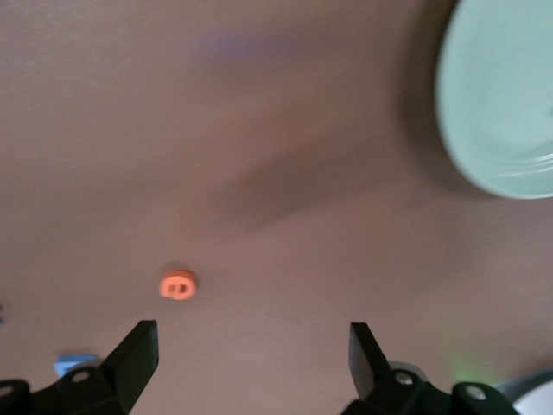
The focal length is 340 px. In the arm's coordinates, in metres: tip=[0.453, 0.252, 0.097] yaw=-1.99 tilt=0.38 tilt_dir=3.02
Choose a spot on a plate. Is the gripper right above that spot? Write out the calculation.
Plate: at (494, 75)
Spot straight below the gripper: (246, 224)
Error right in the image ≈ 0.168 m
Error up in the image ≈ 0.104 m
Image right, in the arm's axes = (cos(yaw), sin(yaw)) = (cos(-1.99), sin(-1.99)) = (-0.407, -0.913)
Image up, in the arm's axes = (-sin(yaw), cos(yaw)) = (0.913, -0.407)
Move = error right * image right + error up * image up = 0.168 * (-0.407, -0.913) + 0.104 * (0.913, -0.407) = (0.027, -0.196) m
Target = tip + move = (0.453, 0.252) + (0.027, -0.196) = (0.480, 0.056) m
Length of the move = sqrt(0.027^2 + (-0.196)^2) = 0.198 m
Lined up (within 0.02 m)? 0.198 >= 0.02, so no
